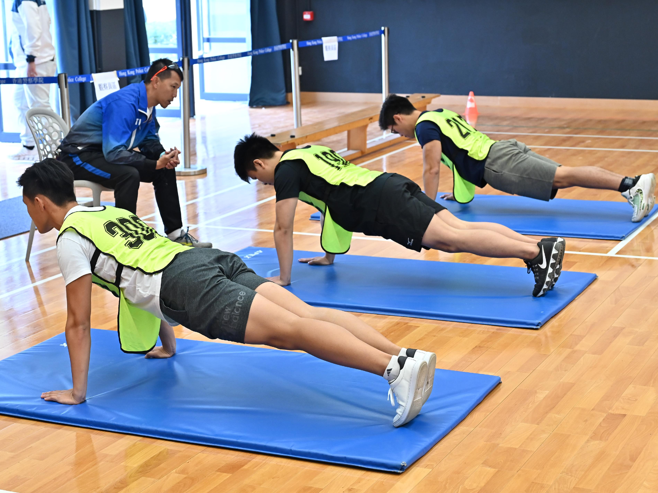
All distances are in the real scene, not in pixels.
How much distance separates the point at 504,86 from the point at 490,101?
243mm

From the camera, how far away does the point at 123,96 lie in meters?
4.41

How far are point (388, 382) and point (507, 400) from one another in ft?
1.42

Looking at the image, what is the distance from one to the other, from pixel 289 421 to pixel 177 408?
37 centimetres

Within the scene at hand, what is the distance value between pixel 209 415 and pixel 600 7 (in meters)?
8.19

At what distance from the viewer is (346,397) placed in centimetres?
264

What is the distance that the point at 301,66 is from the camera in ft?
36.2

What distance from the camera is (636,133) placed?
8.04 metres

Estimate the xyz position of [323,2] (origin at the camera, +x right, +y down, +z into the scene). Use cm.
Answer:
(-7, -309, 1073)

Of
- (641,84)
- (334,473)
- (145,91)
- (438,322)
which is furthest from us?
(641,84)

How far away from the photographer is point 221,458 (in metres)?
2.36

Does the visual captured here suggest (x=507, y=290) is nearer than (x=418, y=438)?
No

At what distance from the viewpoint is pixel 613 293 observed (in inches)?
145

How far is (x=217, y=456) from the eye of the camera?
7.79ft

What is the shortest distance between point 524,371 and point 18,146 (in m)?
6.38

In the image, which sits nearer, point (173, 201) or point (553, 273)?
point (553, 273)

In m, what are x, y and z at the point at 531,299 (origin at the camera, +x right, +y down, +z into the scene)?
(0.86, 0.23, 3.57)

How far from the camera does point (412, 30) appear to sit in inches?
407

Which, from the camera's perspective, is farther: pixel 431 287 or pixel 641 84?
pixel 641 84

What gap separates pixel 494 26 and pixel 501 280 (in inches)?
265

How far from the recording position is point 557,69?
967 cm

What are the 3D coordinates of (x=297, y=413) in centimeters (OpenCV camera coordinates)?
(-10, 50, 255)

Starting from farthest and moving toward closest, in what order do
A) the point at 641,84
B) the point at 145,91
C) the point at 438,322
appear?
the point at 641,84
the point at 145,91
the point at 438,322
